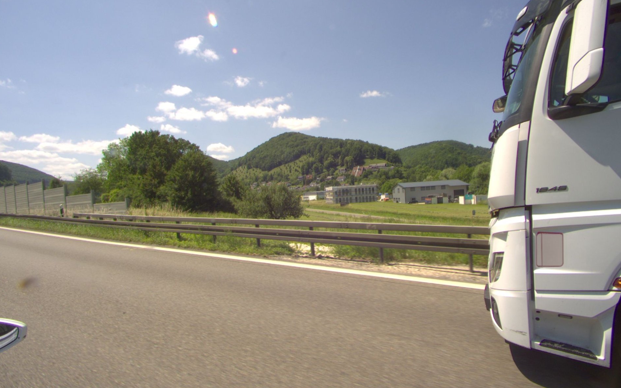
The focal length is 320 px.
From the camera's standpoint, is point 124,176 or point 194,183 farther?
point 124,176

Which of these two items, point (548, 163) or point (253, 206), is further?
point (253, 206)

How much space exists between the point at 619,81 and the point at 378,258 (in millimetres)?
6330

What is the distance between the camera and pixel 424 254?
8146 millimetres

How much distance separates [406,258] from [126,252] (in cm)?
828

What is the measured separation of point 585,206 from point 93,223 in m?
17.8

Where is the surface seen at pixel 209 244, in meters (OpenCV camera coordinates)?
(-3.46, 1.66, 11.04)

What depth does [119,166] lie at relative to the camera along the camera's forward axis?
251 ft

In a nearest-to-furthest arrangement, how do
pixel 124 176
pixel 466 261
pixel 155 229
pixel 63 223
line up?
pixel 466 261
pixel 155 229
pixel 63 223
pixel 124 176

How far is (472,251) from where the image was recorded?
6524mm

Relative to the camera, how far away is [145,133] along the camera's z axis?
69.1 metres

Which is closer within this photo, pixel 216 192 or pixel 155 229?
pixel 155 229

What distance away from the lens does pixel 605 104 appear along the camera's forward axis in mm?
2365

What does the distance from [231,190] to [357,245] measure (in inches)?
2703

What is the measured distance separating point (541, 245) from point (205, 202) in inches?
2149

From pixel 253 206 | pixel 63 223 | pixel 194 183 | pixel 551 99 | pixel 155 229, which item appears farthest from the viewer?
pixel 194 183

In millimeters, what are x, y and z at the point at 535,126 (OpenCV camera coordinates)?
(1924, -554, 2753)

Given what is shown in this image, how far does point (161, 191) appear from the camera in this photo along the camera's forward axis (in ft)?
180

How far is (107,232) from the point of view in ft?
45.4

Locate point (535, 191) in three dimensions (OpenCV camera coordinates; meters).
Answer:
(1.87, -0.02, 2.66)

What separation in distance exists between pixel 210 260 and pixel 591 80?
8057mm

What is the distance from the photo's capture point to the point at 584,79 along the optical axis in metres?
2.48

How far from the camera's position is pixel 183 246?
35.0 ft
